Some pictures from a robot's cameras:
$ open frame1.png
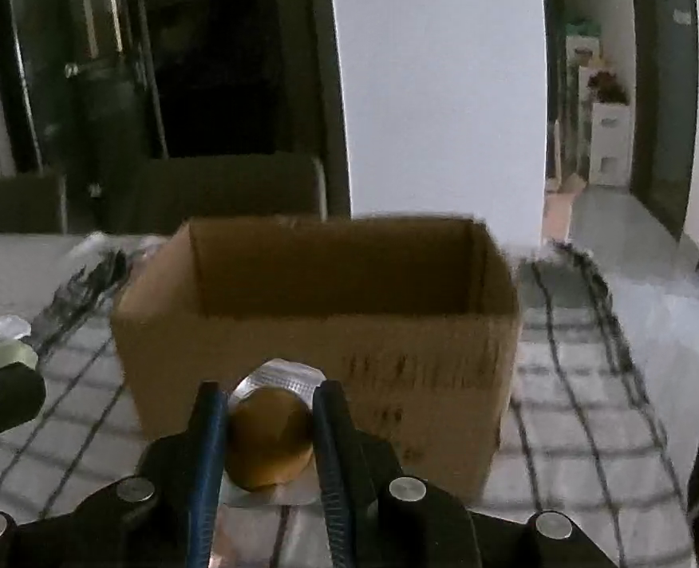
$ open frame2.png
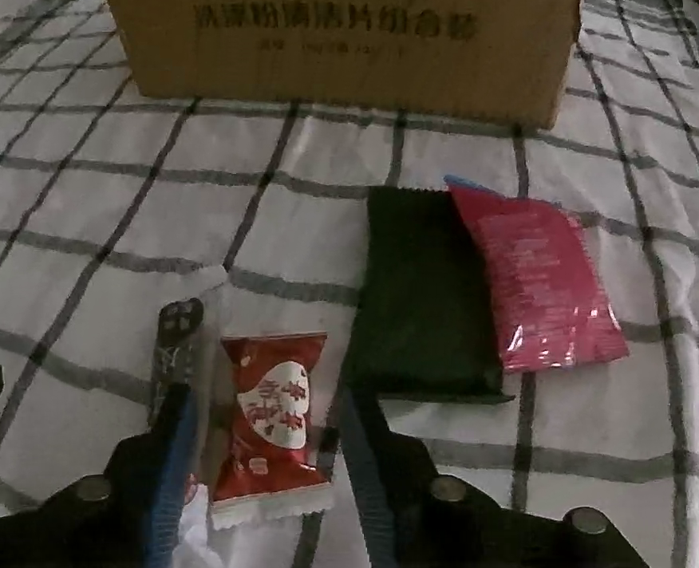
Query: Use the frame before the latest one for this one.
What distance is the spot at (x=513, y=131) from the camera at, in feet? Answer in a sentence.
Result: That's 4ft.
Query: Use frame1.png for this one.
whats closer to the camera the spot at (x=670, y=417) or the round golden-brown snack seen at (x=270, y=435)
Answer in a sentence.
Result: It looks like the round golden-brown snack seen at (x=270, y=435) is nearer.
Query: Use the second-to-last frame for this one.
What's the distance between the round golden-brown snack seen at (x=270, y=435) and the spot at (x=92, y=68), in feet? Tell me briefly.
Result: 6ft
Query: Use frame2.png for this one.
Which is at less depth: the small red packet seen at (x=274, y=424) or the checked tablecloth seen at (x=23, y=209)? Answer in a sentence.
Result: That would be the small red packet.
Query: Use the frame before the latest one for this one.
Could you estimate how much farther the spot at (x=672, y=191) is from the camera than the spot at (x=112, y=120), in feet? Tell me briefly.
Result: Close to 3ft.
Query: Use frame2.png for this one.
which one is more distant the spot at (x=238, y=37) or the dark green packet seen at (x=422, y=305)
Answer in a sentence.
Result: The spot at (x=238, y=37) is the farther one.
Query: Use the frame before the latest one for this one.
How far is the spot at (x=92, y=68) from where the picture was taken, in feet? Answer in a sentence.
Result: The spot at (x=92, y=68) sits about 5ft away.
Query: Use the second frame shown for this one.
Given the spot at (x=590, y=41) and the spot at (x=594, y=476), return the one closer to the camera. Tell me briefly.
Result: Going with the spot at (x=594, y=476).
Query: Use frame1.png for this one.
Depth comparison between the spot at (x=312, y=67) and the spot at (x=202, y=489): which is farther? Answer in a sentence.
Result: The more distant is the spot at (x=312, y=67).
